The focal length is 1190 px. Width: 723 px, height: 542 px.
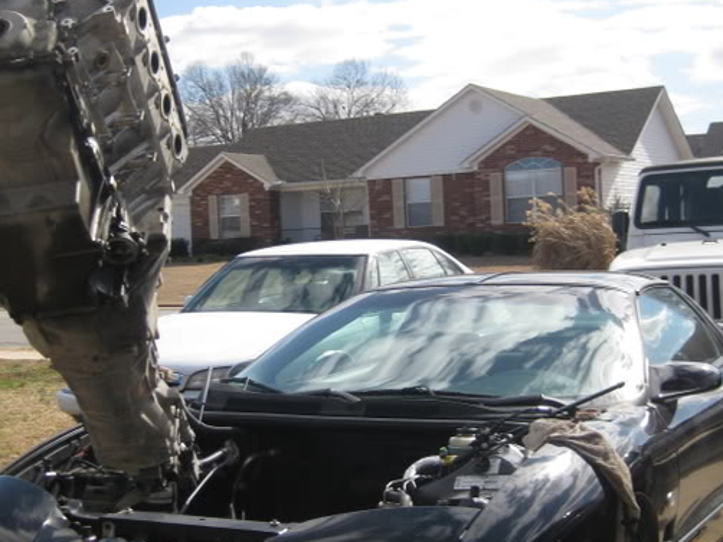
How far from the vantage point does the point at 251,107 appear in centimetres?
7120

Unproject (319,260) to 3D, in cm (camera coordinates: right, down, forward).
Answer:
(-35, -9, 985)

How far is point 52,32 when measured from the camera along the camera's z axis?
3.21 meters

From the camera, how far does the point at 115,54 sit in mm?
3425

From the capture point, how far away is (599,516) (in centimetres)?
351

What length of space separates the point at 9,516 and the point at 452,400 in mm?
1615

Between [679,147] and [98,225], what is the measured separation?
126 feet

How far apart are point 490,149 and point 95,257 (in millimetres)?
33327

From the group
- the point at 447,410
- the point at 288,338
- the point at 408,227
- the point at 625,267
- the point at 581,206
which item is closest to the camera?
the point at 447,410

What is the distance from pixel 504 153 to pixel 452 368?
31689mm

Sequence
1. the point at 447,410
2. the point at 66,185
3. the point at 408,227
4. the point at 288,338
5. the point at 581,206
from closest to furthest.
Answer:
the point at 66,185
the point at 447,410
the point at 288,338
the point at 581,206
the point at 408,227

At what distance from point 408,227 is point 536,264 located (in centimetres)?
1637

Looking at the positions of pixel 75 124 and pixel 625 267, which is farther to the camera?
pixel 625 267

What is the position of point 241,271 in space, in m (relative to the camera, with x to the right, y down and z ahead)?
(-1.02, 0.01, 10.13)

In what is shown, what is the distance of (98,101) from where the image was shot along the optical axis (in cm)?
341

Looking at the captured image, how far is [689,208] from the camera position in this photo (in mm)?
10132

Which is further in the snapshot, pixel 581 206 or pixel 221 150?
pixel 221 150

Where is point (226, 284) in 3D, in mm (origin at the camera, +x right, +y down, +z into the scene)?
(-1124, 115, 9960)

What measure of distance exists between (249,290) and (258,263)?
0.42 metres

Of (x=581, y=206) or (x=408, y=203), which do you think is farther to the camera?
(x=408, y=203)

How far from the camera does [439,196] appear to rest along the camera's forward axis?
37.6 meters

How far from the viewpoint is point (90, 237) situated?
10.8ft

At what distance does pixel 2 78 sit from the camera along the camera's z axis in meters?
3.12
